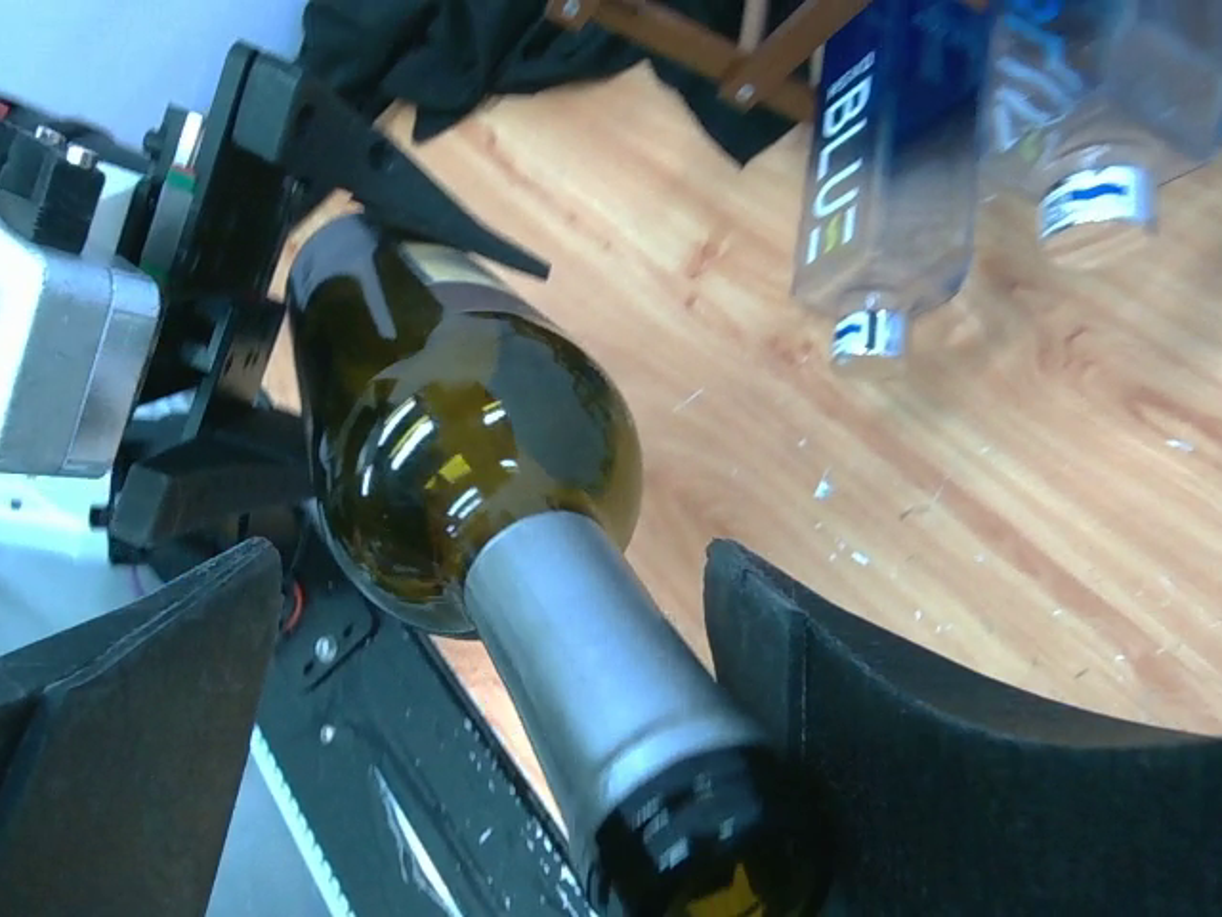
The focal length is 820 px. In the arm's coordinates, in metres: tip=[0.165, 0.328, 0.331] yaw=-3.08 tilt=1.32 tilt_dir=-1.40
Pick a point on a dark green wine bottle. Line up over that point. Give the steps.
Dark green wine bottle: pixel (478, 457)
Spot straight below the gripper: (490, 561)
Gap right in the picture ~ 0.000 m
Gap up in the picture ~ 0.019 m
Picture right, in the arm's axes = (cos(yaw), sin(yaw)) = (cos(-3.08), sin(-3.08)) = (-0.998, -0.062)
Picture up, in the arm's axes = (-sin(yaw), cos(yaw)) = (0.062, -0.998)
Move = gap right * picture right + gap up * picture up = 0.000 * (-0.998, -0.062) + 0.019 * (0.062, -0.998) = (0.001, -0.019) m
New position = tip + move = (0.165, 0.328) + (0.001, -0.019) = (0.166, 0.309) m
Distance to move = sqrt(0.001**2 + (-0.019)**2) = 0.019 m
Lined up before the move (within 0.02 m)? 0.019 < 0.02, so yes
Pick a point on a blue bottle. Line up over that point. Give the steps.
Blue bottle: pixel (886, 218)
Spot straight below the gripper: (490, 561)
Gap right in the picture ~ 0.099 m
Gap up in the picture ~ 0.206 m
Picture right, in the arm's axes = (cos(yaw), sin(yaw)) = (cos(-3.08), sin(-3.08)) = (-0.998, -0.062)
Picture up, in the arm's axes = (-sin(yaw), cos(yaw)) = (0.062, -0.998)
Move = gap right * picture right + gap up * picture up = 0.099 * (-0.998, -0.062) + 0.206 * (0.062, -0.998) = (-0.086, -0.212) m
New position = tip + move = (0.165, 0.328) + (-0.086, -0.212) = (0.079, 0.116) m
Distance to move = sqrt((-0.086)**2 + (-0.212)**2) = 0.229 m
Lined up before the move (within 0.02 m)? 0.229 >= 0.02, so no
